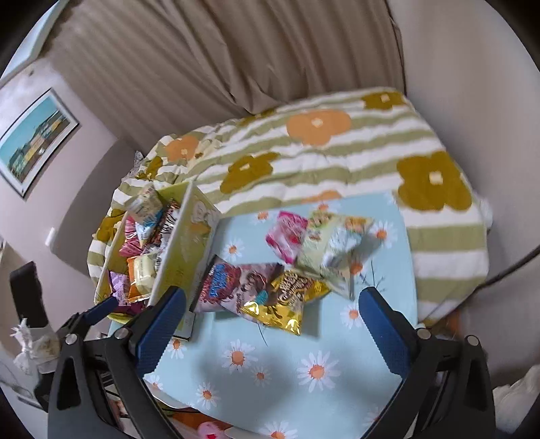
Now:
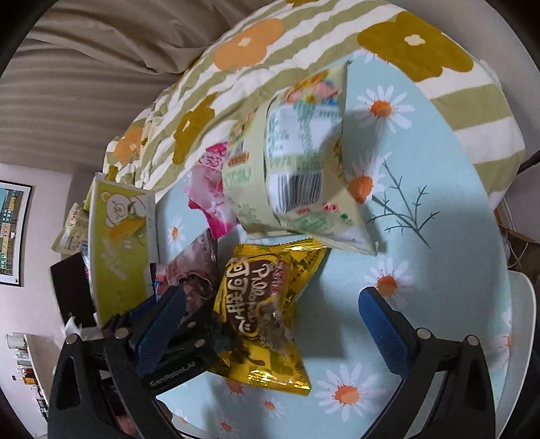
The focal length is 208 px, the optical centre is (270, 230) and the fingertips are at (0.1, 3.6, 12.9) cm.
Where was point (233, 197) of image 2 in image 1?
[305, 251]
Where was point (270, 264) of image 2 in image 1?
[307, 279]
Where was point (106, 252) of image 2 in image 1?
[184, 237]
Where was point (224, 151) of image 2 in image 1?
[299, 223]
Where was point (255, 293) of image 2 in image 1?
[297, 285]
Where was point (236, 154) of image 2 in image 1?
[315, 235]
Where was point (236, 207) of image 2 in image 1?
[304, 256]
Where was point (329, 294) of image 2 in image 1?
[322, 308]
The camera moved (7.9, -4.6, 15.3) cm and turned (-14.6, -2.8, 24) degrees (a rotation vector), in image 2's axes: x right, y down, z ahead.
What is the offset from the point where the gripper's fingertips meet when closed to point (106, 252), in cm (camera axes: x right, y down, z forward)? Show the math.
Match in image 1: (184, 237)
Lens distortion: too large to triangulate
Depth: about 21.5 cm
Right of the camera: about -22.2 cm
Down from the camera: about 3.0 cm
Offset = (right, down, depth) - fingertips = (-22.2, 3.0, 21.5) - (0.1, 3.6, 12.9) = (-22.3, -0.6, 8.6) cm
Between the fingers? no
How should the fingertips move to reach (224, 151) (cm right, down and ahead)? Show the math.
Match in image 1: (299, 223)
Lens distortion: small
With the camera's turn undone = (299, 223) rotated by (14.6, 2.8, -24) degrees = (294, 155)
Parallax in x = 294 - 224 = 70 px
Pixels from centre = 294 - 270 = 24 px
Depth = (focal length * move right - pixels from centre * move ahead) / parallax = (208 * 7.9 - 24 * 15.3) / 70 = (1643.2 - 367.2) / 70 = 1276 / 70 = 18.2 cm
Right of the camera: about -4.3 cm
Down from the camera: about -7.3 cm
Offset = (right, down, depth) - fingertips = (-4.3, -7.3, 18.2) - (0.1, 3.6, 12.9) = (-4.4, -10.9, 5.3) cm
Between the fingers? no
